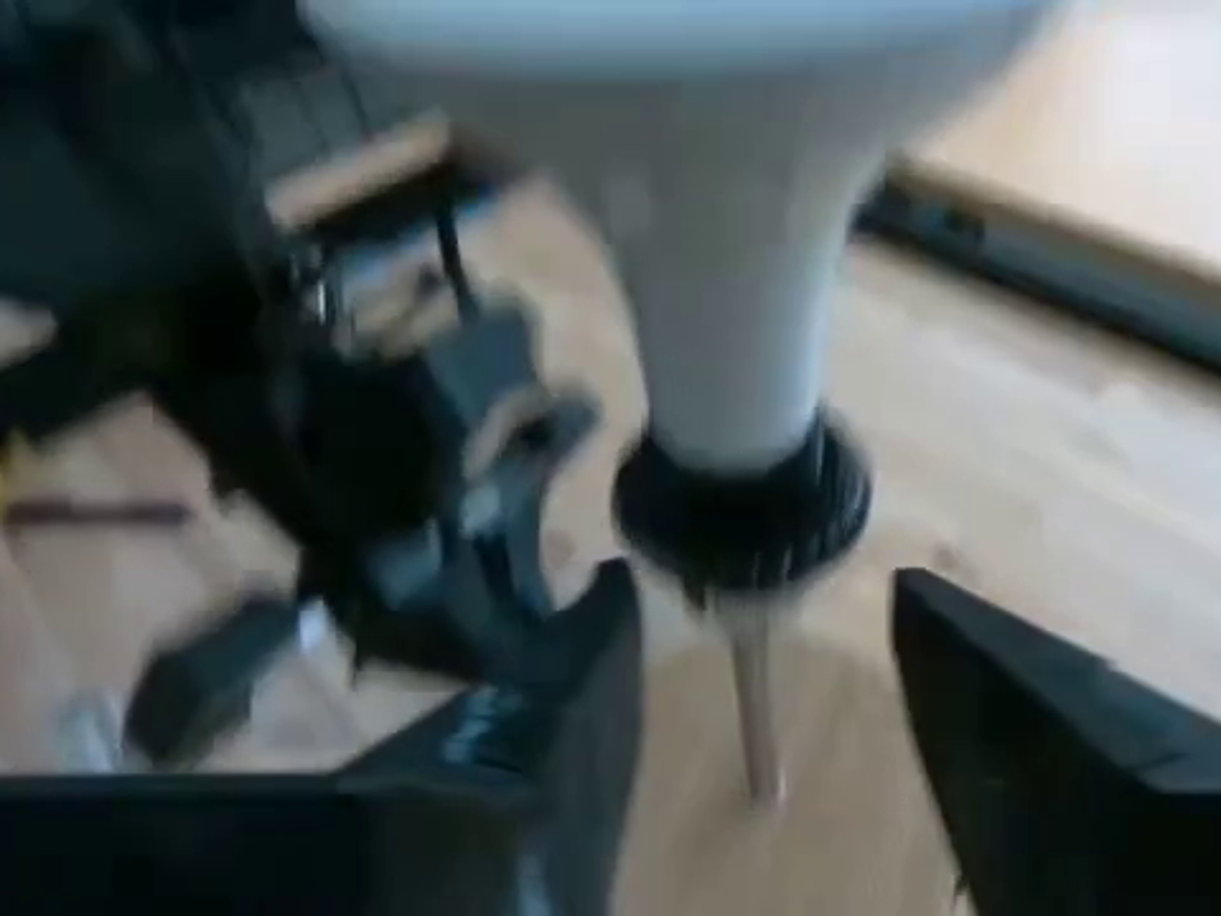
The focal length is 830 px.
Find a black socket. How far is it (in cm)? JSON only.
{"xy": [738, 505], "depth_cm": 15.4}
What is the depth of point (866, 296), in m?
0.545
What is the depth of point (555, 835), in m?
0.063
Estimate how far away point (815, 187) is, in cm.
10.1
